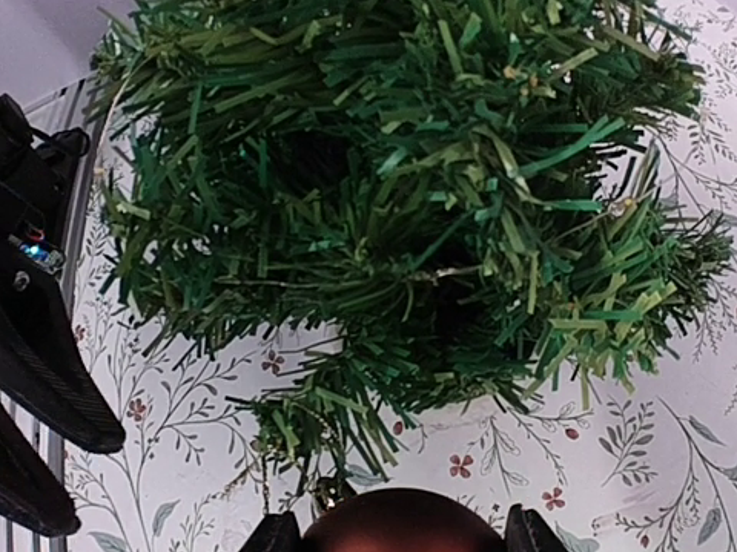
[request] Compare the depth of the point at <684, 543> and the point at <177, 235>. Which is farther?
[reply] the point at <684, 543>
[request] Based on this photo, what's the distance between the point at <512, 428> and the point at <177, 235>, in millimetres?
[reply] 231 mm
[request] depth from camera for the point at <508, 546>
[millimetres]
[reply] 86 mm
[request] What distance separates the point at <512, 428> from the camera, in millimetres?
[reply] 278 mm
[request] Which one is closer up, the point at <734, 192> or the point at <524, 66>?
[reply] the point at <524, 66>
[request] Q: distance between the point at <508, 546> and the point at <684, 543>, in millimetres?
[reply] 219 mm
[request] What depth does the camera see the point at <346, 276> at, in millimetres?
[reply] 98 mm
